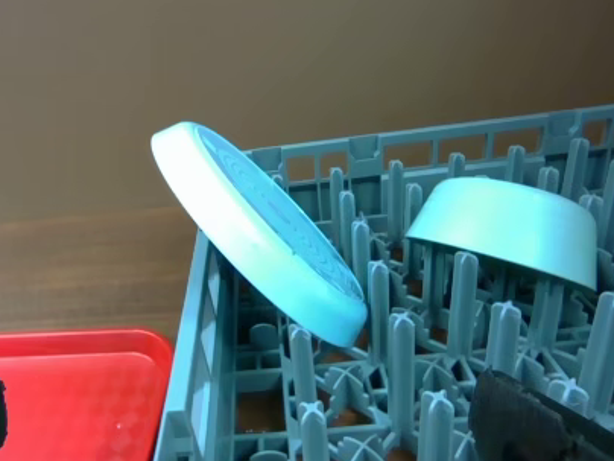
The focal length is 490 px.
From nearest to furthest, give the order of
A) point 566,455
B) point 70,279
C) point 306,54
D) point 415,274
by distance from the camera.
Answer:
point 566,455
point 415,274
point 70,279
point 306,54

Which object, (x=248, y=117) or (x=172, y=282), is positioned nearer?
(x=172, y=282)

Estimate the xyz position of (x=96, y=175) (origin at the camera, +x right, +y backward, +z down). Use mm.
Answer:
(-269, -599, -70)

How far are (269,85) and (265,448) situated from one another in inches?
15.76

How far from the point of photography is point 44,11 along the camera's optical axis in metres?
0.507

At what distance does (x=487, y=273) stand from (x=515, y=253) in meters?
0.076

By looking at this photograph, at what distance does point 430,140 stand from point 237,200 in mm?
312

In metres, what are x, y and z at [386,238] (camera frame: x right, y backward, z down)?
(0.075, -0.494, 0.007)

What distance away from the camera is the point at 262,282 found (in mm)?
241

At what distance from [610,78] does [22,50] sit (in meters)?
0.670

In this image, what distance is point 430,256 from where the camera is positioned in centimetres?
36.6

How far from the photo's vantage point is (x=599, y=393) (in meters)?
0.295

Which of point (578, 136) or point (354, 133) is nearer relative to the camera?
point (578, 136)

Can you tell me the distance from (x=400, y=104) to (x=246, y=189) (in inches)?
14.23

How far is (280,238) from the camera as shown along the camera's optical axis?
0.832 ft

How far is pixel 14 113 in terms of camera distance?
1.823 feet

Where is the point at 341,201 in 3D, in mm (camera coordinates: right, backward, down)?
(26, -401, -23)

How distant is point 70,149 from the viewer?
1.905ft

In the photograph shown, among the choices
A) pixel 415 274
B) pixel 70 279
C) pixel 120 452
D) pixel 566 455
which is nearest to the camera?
pixel 566 455

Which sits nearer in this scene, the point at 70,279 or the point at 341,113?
the point at 70,279

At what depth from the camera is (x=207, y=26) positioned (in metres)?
0.528

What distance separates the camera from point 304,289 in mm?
252

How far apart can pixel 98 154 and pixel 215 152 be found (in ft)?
1.227
